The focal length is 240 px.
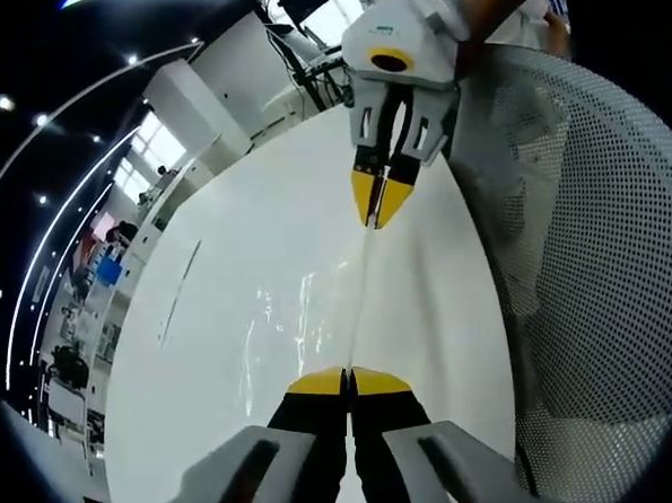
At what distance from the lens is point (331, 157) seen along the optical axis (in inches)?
18.13

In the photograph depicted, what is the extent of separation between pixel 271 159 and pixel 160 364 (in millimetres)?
618

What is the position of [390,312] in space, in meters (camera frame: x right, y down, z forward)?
(0.050, 0.057, 0.211)

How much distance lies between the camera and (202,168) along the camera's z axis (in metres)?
3.088

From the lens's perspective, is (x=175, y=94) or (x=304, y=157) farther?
(x=175, y=94)

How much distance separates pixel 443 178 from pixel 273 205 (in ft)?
1.034

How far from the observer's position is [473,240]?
207mm

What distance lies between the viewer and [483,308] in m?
0.167

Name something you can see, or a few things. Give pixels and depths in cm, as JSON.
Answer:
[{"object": "bag", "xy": [357, 290], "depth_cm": 24.5}, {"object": "table", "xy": [236, 245], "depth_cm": 44.3}]

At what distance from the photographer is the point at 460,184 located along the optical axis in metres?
0.264

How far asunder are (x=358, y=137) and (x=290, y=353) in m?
0.227

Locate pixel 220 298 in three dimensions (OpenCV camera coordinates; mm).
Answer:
(-195, 78, 366)

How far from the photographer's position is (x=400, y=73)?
129 millimetres

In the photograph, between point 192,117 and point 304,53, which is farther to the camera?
point 192,117

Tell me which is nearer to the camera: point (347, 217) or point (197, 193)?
point (347, 217)

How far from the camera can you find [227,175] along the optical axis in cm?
85.7

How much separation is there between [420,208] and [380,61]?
0.594 ft

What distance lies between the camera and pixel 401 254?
0.243 m
